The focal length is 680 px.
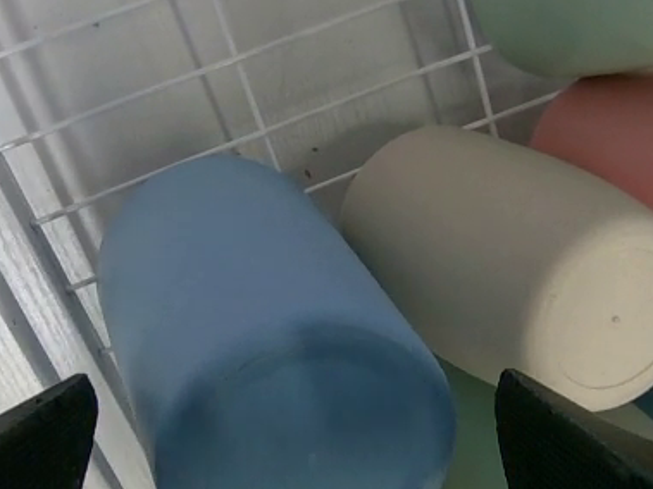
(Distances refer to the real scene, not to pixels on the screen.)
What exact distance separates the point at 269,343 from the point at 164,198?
97mm

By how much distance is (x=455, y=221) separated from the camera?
0.631ft

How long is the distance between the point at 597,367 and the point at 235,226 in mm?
97

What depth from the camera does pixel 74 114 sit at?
256 mm

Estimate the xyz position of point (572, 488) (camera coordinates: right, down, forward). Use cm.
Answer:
(3.9, 3.8, 10.5)

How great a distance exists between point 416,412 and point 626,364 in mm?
72

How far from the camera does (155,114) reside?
264 millimetres

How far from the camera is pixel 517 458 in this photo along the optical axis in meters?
0.133

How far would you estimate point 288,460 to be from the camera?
4.89 inches

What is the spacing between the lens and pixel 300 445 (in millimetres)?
124

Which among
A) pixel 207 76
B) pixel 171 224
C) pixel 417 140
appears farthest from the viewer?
pixel 207 76

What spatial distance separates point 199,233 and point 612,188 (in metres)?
0.107

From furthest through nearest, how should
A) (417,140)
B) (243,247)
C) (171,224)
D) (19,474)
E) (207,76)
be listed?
(207,76) → (417,140) → (171,224) → (243,247) → (19,474)

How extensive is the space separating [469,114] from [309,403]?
0.670 feet

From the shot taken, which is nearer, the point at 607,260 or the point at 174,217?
the point at 607,260

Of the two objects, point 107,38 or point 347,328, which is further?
point 107,38

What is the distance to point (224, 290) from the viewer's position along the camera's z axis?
13.7cm

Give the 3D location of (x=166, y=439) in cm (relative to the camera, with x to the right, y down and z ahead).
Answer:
(-2.9, 3.6, 12.0)

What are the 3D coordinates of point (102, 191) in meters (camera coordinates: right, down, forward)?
(-0.088, -0.020, 0.263)

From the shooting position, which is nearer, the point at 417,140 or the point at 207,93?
the point at 417,140

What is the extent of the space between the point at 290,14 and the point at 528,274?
15.8 centimetres

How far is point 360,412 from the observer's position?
0.126 metres

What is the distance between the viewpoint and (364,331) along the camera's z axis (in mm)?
125
